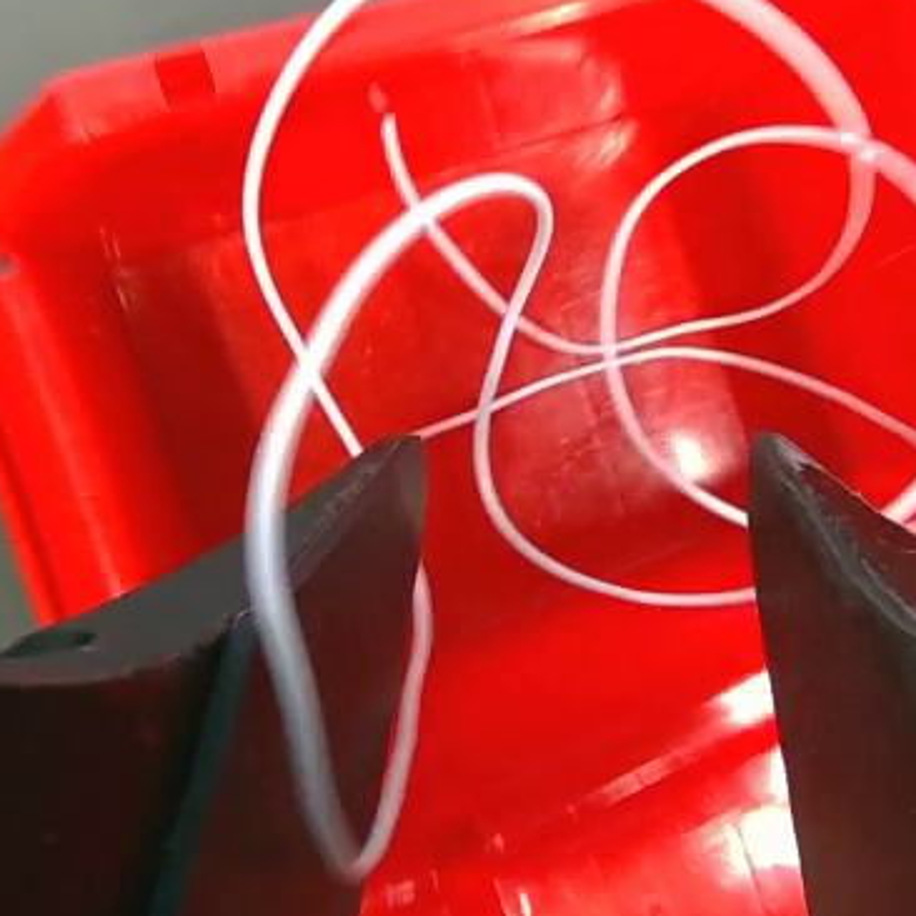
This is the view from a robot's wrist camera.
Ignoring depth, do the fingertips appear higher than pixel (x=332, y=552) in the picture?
Yes.
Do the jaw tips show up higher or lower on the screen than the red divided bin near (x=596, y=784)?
Higher.
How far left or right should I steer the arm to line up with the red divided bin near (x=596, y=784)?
Right by 0.3 centimeters.
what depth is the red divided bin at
13.9 centimeters.
